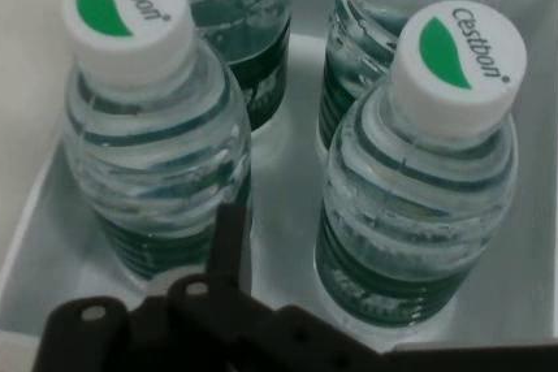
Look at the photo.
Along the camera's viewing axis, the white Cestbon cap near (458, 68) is 0.186 metres out.
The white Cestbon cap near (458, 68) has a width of 0.030 metres.
